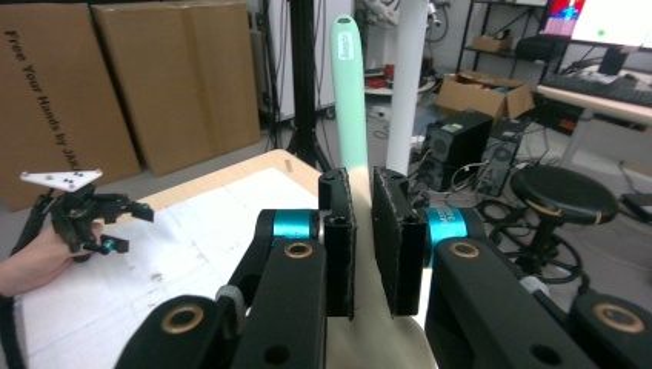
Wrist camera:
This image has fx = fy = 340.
### Depth reading at point x=537, y=240? Answer in inches. Tell me briefly.
Point x=537, y=240 sits about 47.8 in away.

### Depth reading at point x=131, y=240? Answer in inches. Tell me briefly.
Point x=131, y=240 sits about 24.1 in away.

### Depth reading at point x=605, y=74? Answer in inches. Tell me briefly.
Point x=605, y=74 sits about 59.0 in away.

### Depth reading at point x=180, y=206? Answer in inches. Tell me briefly.
Point x=180, y=206 sits about 27.4 in away.

### Depth reading at point x=557, y=156? Answer in inches. Tell me briefly.
Point x=557, y=156 sits about 89.9 in away.

### Depth reading at point x=223, y=211? Answer in inches. Tell me briefly.
Point x=223, y=211 sits about 26.9 in away.

### Tell me the distance from the viewpoint to point x=59, y=308. Answer in inches. Tell me briefly.
19.3 in.

### How much is the distance from point x=605, y=74 to point x=537, y=240? Answer in inches. Tell me briefly.
Approximately 35.5 in.

